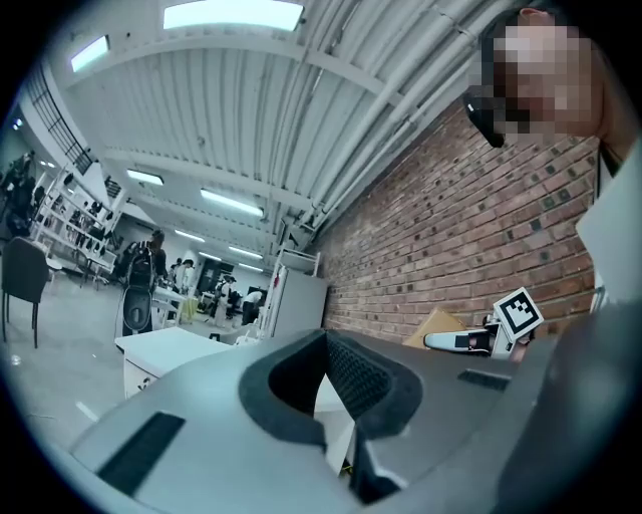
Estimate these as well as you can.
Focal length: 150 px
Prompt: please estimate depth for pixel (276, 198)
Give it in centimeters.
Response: ~239 cm.

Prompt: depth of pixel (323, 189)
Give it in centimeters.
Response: ~180 cm.

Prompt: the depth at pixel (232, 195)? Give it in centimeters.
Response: ~276 cm.

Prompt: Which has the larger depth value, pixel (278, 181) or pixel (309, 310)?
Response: Pixel (278, 181).

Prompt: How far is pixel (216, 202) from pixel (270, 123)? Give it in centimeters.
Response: ~253 cm.

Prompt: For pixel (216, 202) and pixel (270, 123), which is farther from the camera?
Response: Pixel (216, 202).

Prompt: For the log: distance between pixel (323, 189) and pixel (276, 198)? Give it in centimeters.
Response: ~99 cm.

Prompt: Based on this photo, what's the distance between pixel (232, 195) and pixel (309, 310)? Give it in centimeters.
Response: ~280 cm.

